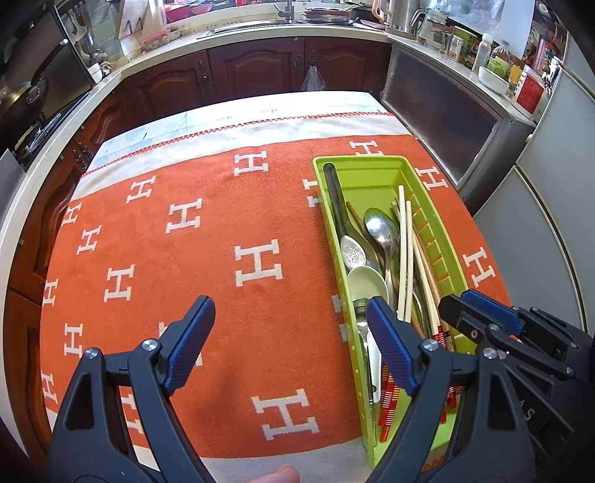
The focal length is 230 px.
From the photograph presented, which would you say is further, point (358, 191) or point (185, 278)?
point (358, 191)

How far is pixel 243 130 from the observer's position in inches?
13.76

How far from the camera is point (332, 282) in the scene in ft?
0.702

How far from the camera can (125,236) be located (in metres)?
0.244

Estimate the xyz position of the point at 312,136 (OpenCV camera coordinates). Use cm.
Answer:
(3.2, -15.1, 33.6)

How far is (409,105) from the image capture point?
27.87 inches

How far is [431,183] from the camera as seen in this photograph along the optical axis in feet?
0.939

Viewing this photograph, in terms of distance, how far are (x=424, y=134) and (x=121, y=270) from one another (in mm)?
933

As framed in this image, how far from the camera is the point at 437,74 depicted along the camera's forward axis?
0.500 metres

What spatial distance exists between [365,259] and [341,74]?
91.1cm

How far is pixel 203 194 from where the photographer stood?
0.905 ft

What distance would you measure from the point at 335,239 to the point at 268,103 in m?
0.358

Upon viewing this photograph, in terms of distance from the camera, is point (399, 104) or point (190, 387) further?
point (399, 104)

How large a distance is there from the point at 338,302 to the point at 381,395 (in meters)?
0.100

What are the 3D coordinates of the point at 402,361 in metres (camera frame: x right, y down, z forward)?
(0.042, 0.048, 0.069)

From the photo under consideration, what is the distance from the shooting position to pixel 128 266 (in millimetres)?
222

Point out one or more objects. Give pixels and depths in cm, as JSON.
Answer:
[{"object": "large metal spoon", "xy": [379, 230], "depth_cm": 22.3}, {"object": "orange blanket", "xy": [223, 297], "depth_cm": 20.7}]

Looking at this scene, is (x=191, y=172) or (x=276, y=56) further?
(x=276, y=56)
